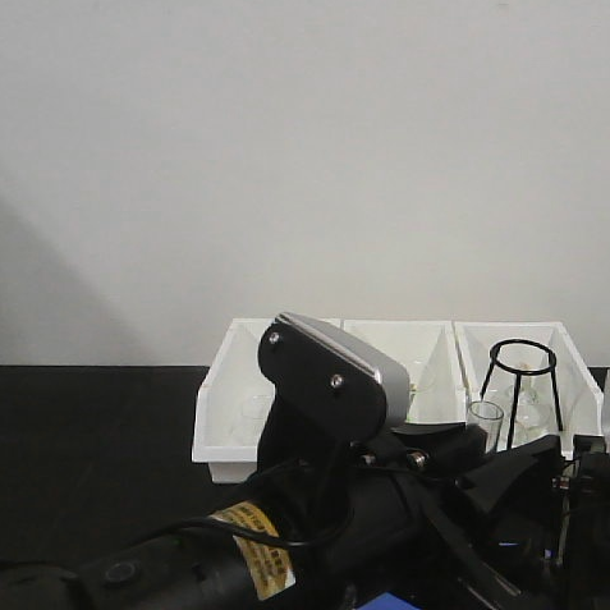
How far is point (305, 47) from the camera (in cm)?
80.9
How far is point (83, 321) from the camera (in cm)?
98.1
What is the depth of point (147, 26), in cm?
80.0
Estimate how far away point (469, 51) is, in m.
0.809
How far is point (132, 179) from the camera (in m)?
0.883
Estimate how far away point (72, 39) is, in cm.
80.6
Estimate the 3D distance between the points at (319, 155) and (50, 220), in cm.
40.1
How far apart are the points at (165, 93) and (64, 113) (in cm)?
14.2
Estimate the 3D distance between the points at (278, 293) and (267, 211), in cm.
12.6
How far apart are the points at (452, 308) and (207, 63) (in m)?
0.483
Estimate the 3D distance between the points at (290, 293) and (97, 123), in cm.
35.0
